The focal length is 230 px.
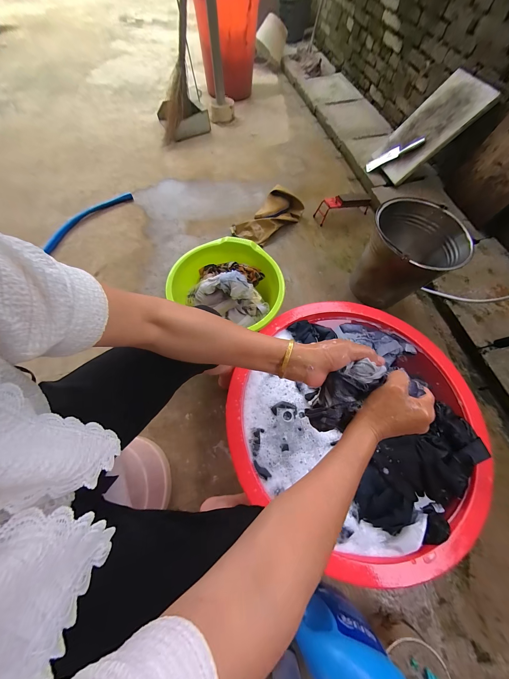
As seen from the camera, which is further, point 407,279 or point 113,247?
point 113,247

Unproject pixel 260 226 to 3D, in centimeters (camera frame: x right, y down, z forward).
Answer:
(3.0, -55.8, 112.1)

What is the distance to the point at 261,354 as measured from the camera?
0.313m

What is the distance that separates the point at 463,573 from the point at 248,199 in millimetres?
1790

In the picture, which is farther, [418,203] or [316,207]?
[316,207]

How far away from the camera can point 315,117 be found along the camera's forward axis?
175.2 centimetres

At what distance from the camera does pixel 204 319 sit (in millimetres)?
309

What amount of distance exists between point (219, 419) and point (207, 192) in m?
1.289

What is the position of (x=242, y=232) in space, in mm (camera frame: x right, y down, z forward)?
(-60, -539, 1137)

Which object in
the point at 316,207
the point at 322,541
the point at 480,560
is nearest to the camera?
the point at 322,541

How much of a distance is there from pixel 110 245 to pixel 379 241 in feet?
3.974

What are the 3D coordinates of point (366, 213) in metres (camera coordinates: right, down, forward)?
(0.639, -0.718, 1.297)

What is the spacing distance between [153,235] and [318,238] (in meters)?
0.842

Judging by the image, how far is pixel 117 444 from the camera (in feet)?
0.816

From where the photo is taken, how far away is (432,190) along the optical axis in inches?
51.11

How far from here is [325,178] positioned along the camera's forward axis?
1.365m

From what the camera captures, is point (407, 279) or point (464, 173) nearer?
point (407, 279)

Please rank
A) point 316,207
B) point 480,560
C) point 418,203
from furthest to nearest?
point 316,207 → point 418,203 → point 480,560

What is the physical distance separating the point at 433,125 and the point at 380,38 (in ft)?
3.448

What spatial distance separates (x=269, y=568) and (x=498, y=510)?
98.2 centimetres

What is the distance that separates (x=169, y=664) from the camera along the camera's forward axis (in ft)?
0.449

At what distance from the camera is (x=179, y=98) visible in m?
1.492

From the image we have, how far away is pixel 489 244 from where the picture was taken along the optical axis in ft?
3.632
